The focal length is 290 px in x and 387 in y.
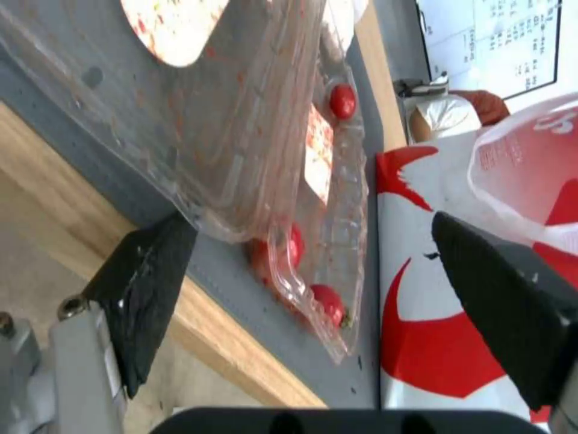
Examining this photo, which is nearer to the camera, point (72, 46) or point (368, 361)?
point (72, 46)

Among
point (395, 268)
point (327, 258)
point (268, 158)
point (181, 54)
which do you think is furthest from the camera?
point (395, 268)

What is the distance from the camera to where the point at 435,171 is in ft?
1.15

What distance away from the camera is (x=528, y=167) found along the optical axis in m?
0.27

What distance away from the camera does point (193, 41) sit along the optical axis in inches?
4.87

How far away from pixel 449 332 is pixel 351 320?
14.6 centimetres

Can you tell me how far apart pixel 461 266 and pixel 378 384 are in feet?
0.77

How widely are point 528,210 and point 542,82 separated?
3.32m

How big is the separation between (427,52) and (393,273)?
3142 millimetres

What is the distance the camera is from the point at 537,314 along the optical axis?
72 mm

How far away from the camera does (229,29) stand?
0.15m

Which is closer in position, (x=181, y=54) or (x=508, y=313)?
(x=508, y=313)

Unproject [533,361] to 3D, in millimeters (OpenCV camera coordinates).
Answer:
(64, 28, 75)

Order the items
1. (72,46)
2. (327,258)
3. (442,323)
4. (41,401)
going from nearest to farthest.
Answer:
(41,401), (72,46), (327,258), (442,323)

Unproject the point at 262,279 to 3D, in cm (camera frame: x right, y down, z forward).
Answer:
(-1.4, 2.4, 15.4)

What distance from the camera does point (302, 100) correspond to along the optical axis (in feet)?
0.54

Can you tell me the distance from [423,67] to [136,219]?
142.58 inches

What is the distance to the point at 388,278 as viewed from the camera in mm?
340

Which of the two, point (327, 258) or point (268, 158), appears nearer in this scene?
point (268, 158)

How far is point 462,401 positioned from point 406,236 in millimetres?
137

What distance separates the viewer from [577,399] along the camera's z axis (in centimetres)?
6.8

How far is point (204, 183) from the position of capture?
0.12 meters

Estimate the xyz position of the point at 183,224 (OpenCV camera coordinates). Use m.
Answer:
(-0.038, 0.002, 0.105)
